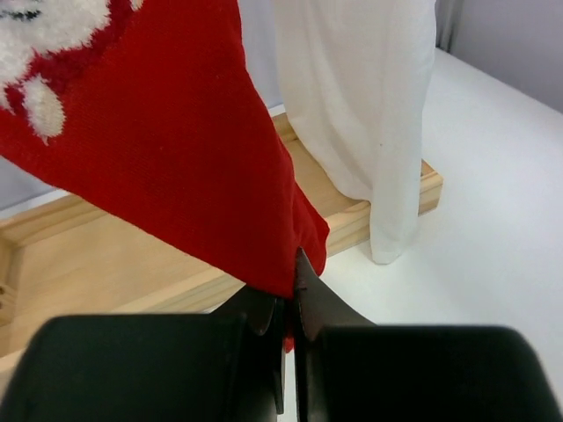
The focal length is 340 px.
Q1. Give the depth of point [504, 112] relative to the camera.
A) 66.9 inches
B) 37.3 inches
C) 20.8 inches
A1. C

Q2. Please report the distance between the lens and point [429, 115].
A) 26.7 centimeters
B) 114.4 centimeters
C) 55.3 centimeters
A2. C

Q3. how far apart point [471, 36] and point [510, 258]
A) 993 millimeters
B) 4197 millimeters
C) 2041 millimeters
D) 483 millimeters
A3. D

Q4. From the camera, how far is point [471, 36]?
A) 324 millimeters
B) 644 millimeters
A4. B

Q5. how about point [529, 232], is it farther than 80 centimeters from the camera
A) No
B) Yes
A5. A

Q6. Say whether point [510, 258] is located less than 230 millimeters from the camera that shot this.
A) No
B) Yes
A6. A

